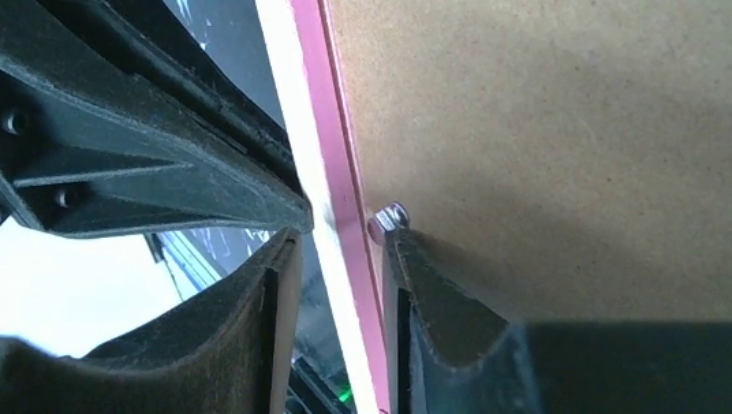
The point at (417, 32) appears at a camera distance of 12 centimeters.
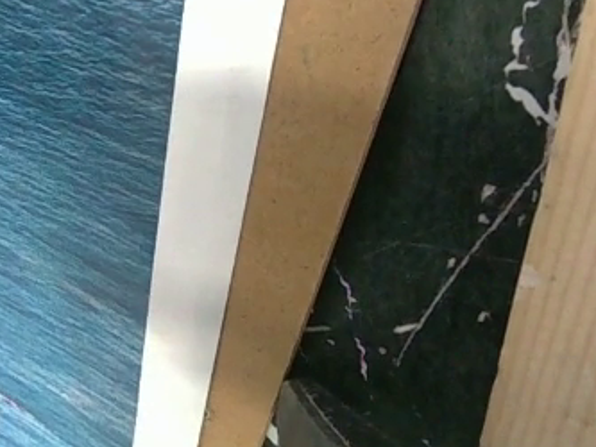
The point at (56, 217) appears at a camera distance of 16 centimeters.
